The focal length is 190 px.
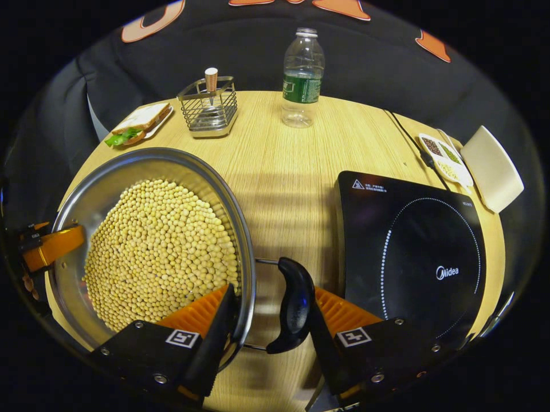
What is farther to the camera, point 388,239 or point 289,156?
point 289,156

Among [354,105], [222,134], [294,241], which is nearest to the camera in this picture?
[294,241]

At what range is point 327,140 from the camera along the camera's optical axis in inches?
11.38

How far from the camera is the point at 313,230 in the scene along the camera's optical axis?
7.76 inches

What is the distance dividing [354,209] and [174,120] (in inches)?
16.08

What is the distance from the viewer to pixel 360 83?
1.257ft

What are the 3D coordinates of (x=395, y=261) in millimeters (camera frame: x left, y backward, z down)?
(-109, -132, 56)

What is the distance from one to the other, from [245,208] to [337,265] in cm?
12.6

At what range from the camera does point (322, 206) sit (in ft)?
0.703

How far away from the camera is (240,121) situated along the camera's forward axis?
1.039ft

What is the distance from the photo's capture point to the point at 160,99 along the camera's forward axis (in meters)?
0.521

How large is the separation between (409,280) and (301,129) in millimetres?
306

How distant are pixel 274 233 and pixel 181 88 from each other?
0.686 metres

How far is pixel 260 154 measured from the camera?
0.262 metres

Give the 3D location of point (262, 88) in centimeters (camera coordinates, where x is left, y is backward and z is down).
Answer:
(3.2, -46.1, -41.4)

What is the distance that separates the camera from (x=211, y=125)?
26.7 cm

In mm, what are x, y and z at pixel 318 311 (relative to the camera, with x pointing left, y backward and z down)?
(-29, -97, 76)

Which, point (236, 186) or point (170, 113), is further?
point (170, 113)

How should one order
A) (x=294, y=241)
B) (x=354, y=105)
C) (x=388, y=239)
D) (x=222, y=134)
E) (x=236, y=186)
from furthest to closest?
(x=354, y=105) → (x=222, y=134) → (x=236, y=186) → (x=294, y=241) → (x=388, y=239)

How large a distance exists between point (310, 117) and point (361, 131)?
116mm

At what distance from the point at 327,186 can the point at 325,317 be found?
0.598ft

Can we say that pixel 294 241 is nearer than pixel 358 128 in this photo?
Yes

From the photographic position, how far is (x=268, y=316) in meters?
0.145
